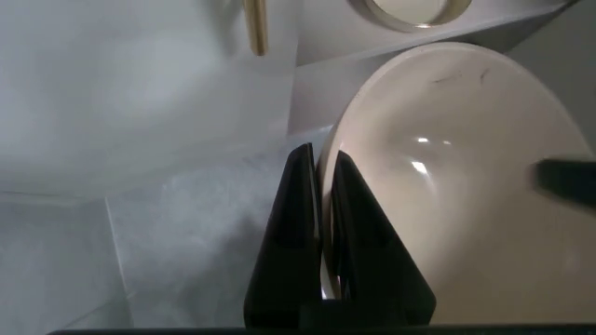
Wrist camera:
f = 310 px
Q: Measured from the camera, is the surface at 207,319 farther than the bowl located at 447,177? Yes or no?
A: yes
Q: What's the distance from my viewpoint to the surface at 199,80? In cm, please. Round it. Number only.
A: 31
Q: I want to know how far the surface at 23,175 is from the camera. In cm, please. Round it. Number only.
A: 40
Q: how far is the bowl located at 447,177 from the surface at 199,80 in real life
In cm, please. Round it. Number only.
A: 25
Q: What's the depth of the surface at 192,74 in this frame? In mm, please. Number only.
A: 291
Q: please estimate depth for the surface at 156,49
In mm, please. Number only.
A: 239
